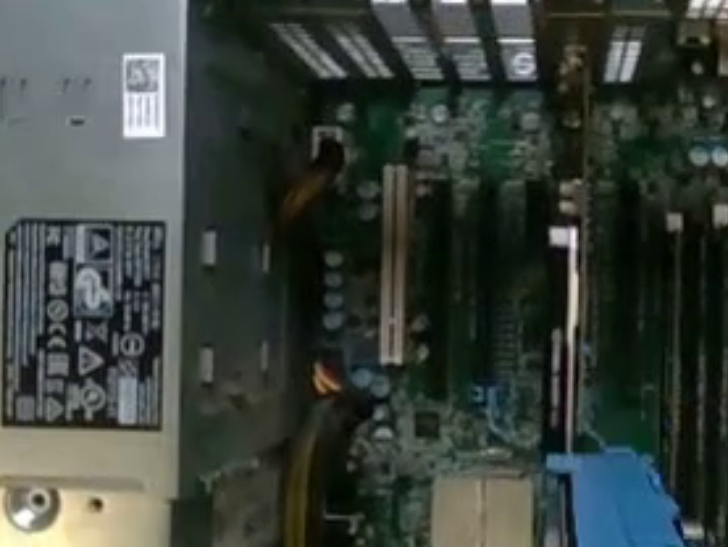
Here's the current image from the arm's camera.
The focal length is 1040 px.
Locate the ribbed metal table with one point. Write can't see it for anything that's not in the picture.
can't see it
